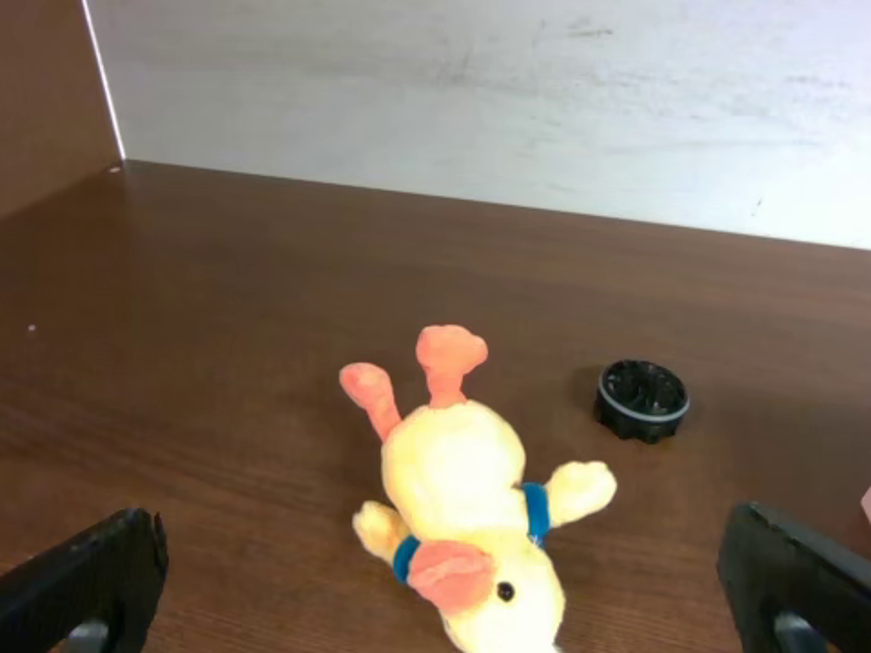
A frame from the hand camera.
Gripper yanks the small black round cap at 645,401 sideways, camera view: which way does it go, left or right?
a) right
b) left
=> b
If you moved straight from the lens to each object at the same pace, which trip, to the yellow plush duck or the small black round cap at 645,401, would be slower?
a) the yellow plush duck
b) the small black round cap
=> b
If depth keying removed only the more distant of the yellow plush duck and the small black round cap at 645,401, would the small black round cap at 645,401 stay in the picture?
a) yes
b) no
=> b
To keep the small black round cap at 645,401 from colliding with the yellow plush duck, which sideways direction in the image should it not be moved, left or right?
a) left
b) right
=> a
